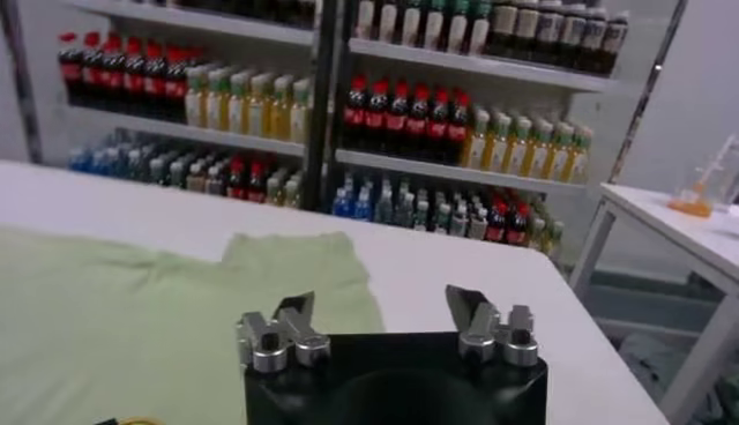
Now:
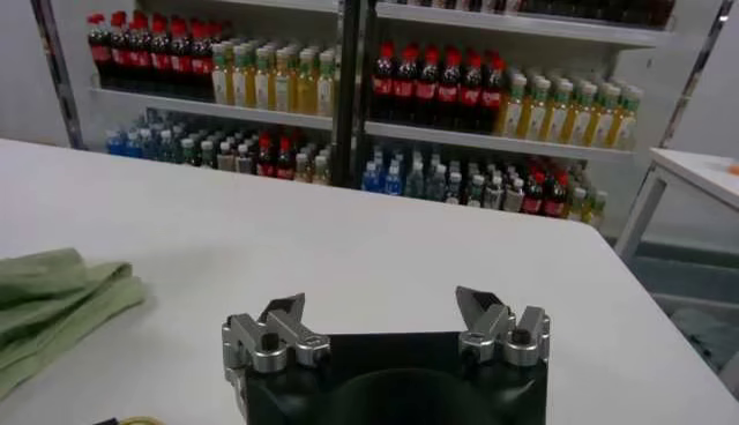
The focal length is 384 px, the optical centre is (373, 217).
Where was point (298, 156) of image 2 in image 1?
[269, 180]
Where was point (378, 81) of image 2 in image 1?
[350, 111]
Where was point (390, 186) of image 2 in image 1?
[360, 212]
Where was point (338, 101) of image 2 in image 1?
[311, 128]
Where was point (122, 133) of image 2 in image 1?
[88, 151]
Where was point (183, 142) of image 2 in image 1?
[151, 163]
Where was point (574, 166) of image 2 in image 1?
[534, 198]
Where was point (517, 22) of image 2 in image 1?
[480, 63]
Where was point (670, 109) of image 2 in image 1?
[617, 148]
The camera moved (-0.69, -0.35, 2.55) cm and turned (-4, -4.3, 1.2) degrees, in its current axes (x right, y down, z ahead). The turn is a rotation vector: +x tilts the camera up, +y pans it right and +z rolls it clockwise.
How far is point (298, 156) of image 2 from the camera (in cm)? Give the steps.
Same point in image 1: (269, 180)
Lens distortion: small
Without the rotation = (269, 180) rotated by (4, 4.3, -1.2) degrees = (298, 155)
Disparity in y = 155 − 156 = -1 px, too small to triangulate
Depth ≈ 136.9 cm
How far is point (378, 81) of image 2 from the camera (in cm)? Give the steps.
Same point in image 1: (350, 111)
Lens distortion: small
Without the rotation = (350, 111) rotated by (4, 4.3, -1.2) degrees = (376, 82)
Disparity in x = 376 − 378 = -2 px, too small to triangulate
Depth ≈ 123.1 cm
